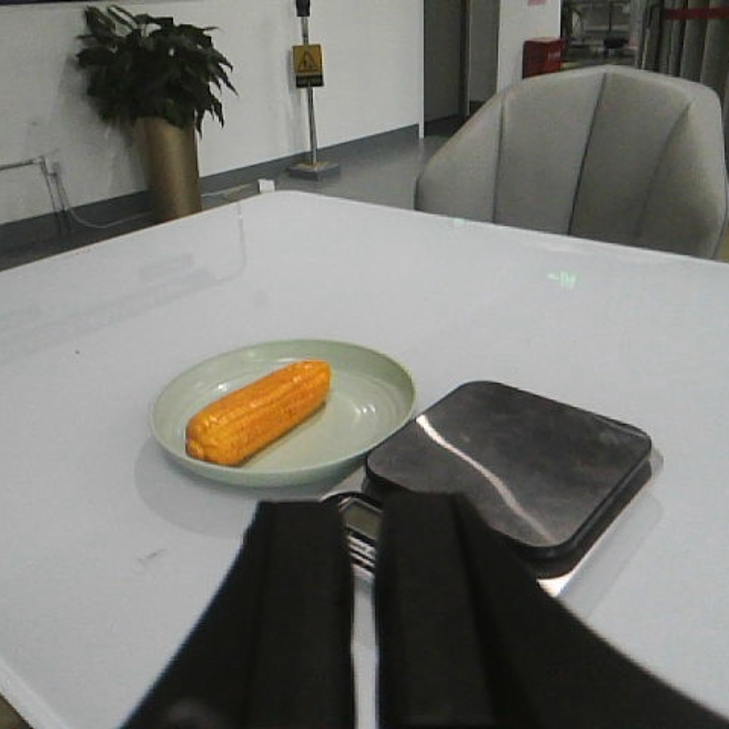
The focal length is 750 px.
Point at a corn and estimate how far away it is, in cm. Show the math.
Position in the image: (245, 421)
Endpoints: (245, 386), (274, 439)
Span in the image = √((274 − 245)² + (439 − 386)²) = 60 px
Actual span ≈ 4.3 cm
Depth = focal length × actual span / span in the image = 750 × 4.3 / 60 = 53.8 cm
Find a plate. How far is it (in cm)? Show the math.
Position in the image: (369, 403)
Endpoints: (151, 413), (410, 413)
Span in the image = 410 − 151 = 259 px
Actual span ≈ 19.1 cm
Depth = focal length × actual span / span in the image = 750 × 19.1 / 259 = 55.3 cm
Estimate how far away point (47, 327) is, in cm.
77.5
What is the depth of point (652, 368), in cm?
62.9
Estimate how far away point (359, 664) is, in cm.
36.9
